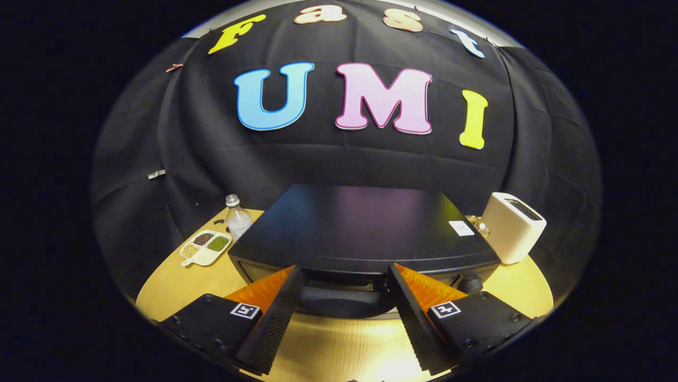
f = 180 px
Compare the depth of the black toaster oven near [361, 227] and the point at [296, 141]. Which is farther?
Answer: the point at [296, 141]
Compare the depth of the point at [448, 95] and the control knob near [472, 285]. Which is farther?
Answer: the point at [448, 95]
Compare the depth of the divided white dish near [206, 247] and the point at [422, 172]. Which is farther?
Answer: the point at [422, 172]
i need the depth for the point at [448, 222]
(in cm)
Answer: around 22.1 centimeters
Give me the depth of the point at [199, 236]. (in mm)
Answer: around 407 millimeters
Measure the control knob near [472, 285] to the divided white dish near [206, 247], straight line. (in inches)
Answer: around 23.2 inches
